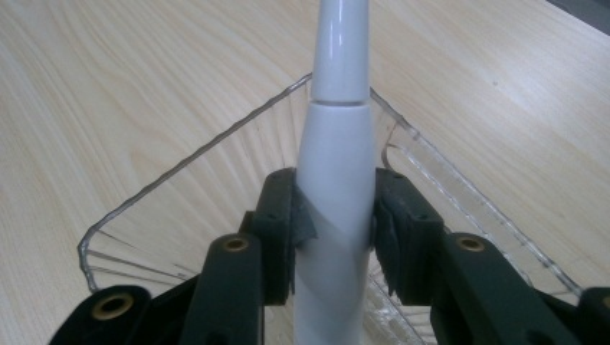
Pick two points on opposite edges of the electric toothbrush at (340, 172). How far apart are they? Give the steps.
True size ≈ 2.2 cm
Opposite edges: (296, 171), (374, 173)
Apparent size = √((374 − 296)² + (173 − 171)²) = 78 px
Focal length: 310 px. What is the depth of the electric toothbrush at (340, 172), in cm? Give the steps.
Depth = focal length × true size ÷ apparent size = 310 × 2.2 ÷ 78 = 8.7 cm
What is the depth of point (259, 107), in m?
0.229
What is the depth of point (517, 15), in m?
0.270
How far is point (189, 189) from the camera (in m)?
0.202
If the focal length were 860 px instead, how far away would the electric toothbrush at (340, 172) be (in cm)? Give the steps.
Depth = focal length × true size ÷ apparent size = 860 × 2.2 ÷ 78 = 24.3 cm
